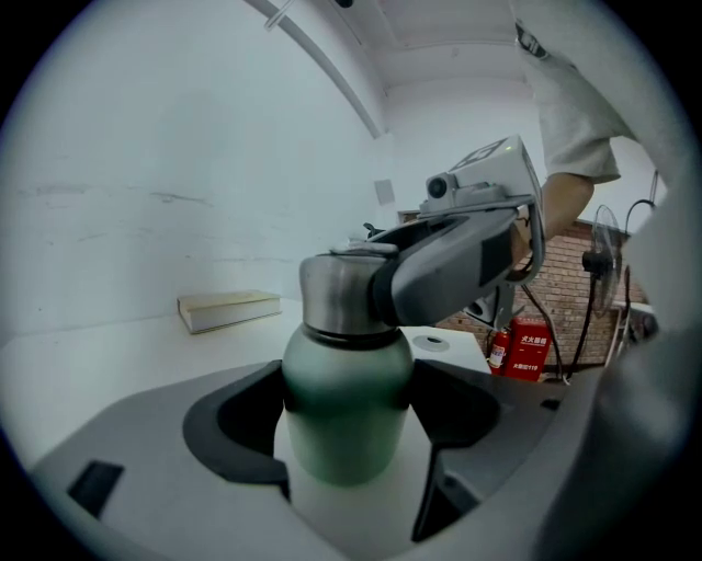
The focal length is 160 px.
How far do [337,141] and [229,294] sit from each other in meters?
1.009

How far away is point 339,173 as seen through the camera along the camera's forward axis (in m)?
0.875

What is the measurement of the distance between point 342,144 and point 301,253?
2.638 feet

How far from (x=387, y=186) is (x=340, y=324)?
5.154ft

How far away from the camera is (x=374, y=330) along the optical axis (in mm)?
83

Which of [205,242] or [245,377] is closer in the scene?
[245,377]

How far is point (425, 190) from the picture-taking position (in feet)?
4.397

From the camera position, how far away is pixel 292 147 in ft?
1.830

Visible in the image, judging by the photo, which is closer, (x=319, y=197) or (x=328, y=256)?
(x=328, y=256)

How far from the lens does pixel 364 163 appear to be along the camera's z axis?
117.7cm

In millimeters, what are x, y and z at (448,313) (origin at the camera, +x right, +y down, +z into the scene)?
(33, 11, 51)

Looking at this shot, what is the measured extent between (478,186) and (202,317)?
0.425m

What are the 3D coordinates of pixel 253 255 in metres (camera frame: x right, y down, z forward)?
(-0.311, -0.079, 0.484)

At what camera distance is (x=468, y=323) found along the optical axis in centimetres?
138.6

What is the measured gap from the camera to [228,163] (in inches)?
14.25

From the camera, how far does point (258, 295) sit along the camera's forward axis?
15.98 inches

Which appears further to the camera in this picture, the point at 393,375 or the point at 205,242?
the point at 205,242

